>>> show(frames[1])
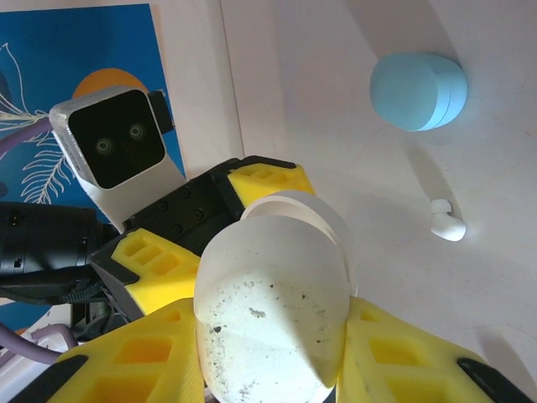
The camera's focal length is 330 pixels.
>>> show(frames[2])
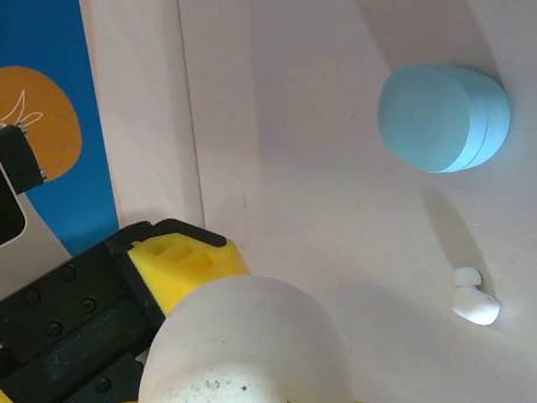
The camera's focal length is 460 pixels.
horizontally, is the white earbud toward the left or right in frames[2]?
right

